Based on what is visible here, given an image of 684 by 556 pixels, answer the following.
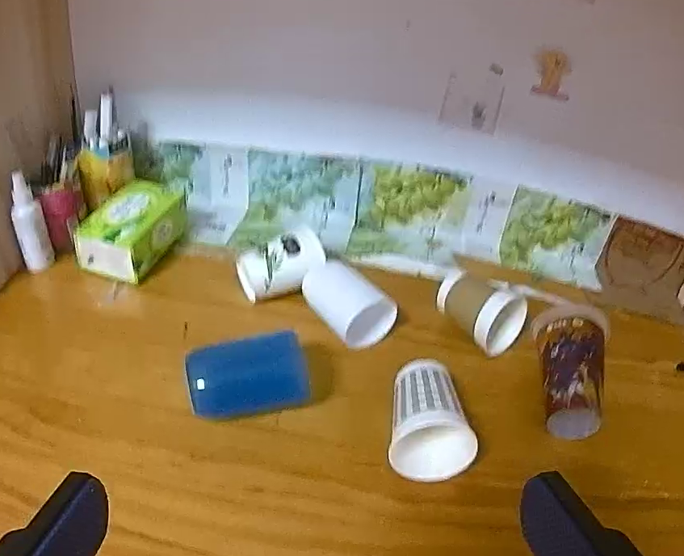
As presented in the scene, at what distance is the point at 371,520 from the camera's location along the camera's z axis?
1.151 ft

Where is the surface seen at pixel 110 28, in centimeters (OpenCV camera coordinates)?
(-30.6, -35.0, 56.2)

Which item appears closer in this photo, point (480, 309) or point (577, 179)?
point (480, 309)

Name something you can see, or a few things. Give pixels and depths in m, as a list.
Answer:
- green tissue box [131, 231]: 0.529 m
- white checked paper cup [428, 419]: 0.356 m
- brown-sleeved cup [482, 308]: 0.488 m
- dark printed cup [573, 372]: 0.417 m
- wooden desk [228, 522]: 0.336 m
- plain white cup [349, 304]: 0.478 m

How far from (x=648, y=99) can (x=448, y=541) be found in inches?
22.05

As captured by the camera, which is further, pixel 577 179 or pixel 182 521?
pixel 577 179

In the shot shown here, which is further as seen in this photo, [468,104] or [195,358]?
[468,104]

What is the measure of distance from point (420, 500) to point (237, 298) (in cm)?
29.9

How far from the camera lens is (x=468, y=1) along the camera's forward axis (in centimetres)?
49.7

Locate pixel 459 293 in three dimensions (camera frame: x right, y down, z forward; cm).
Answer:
(12.4, 1.5, 51.6)

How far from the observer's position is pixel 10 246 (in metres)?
0.530

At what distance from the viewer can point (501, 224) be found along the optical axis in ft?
2.162

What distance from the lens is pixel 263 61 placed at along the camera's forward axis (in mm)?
578

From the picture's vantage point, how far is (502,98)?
0.560m

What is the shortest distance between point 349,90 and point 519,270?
327 millimetres

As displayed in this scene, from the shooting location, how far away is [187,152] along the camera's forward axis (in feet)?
2.183

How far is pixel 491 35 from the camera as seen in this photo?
516 mm

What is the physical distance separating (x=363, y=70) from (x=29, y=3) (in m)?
0.436
